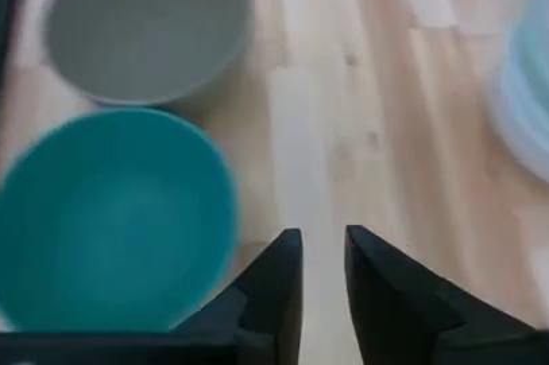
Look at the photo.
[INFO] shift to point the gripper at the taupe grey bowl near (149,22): 0.119 metres to the left, 0.048 metres up
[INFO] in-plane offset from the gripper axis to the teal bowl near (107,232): 0.133 metres to the left, 0.090 metres down
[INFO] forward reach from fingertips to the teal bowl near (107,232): 0.176 metres
